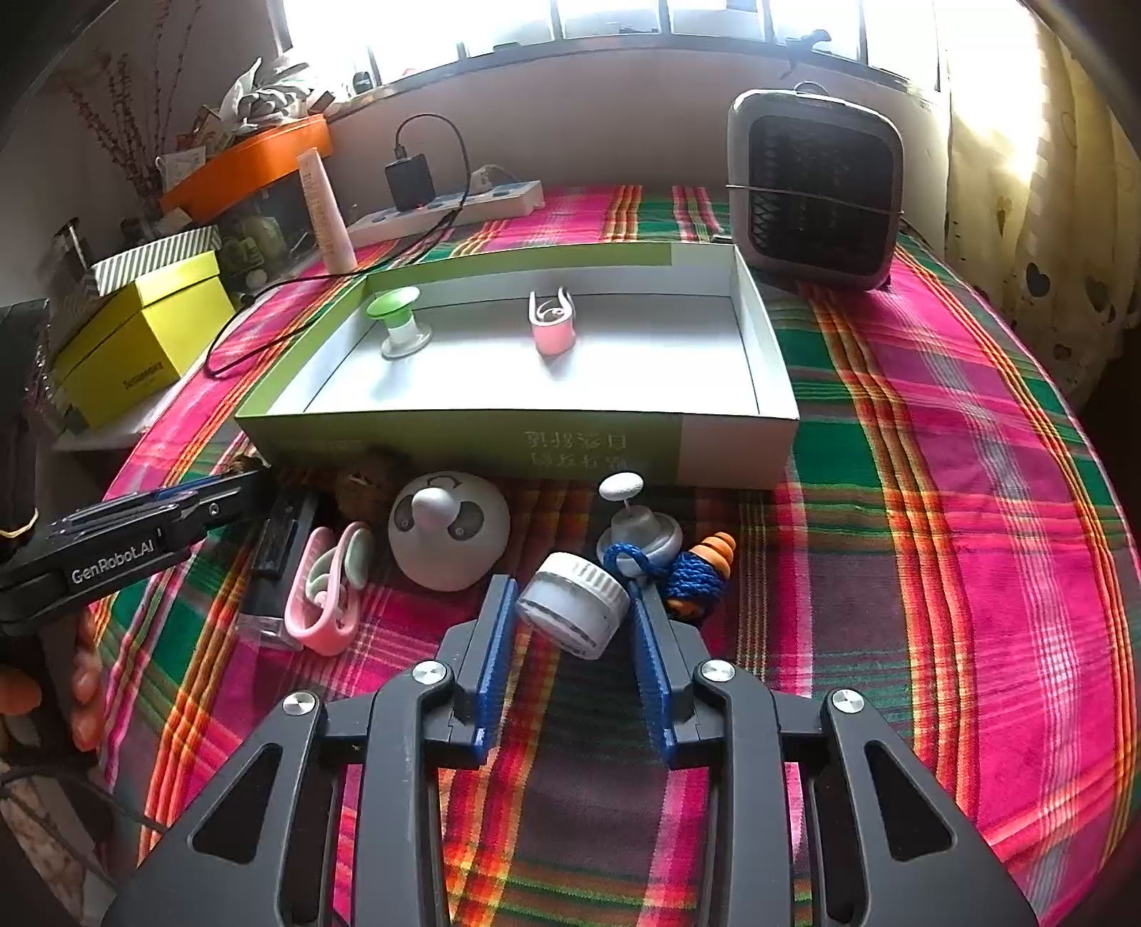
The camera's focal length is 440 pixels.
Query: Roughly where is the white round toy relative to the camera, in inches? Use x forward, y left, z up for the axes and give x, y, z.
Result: (5.2, 1.5, -0.7)
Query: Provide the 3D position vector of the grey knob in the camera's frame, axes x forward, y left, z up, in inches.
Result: (4.7, -0.8, -0.6)
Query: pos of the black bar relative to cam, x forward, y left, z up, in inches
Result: (5.3, 4.1, -0.9)
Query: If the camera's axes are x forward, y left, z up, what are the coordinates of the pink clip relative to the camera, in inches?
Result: (4.9, 3.0, -1.5)
